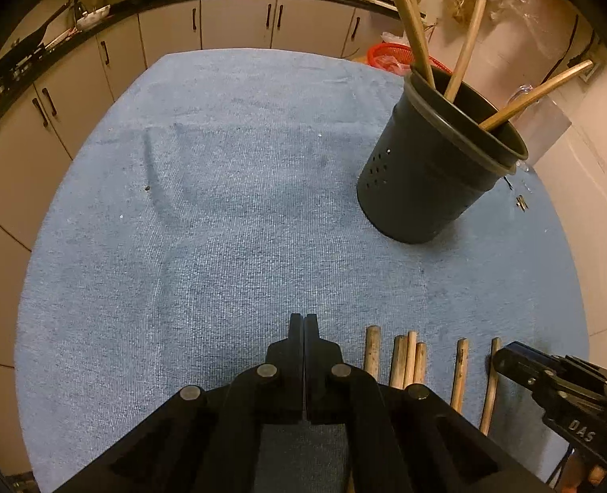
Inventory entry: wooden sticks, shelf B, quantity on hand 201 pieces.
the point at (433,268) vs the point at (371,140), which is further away point at (371,140)
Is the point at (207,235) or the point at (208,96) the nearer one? point at (207,235)
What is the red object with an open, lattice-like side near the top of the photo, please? A red plastic basket.
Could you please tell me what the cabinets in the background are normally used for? They are normally used for storing household items such as dishes and food.
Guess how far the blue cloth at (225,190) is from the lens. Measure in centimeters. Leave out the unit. 16
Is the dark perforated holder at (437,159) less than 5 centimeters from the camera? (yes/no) no
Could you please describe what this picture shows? A black gripper is held over a round surface covered in blue cloth, with several thin wooden sticks near the gripper, a dark container holding more sticks, and kitchen cabinets in the background.
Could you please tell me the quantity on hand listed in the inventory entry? The quantity on hand listed is 201 pieces.
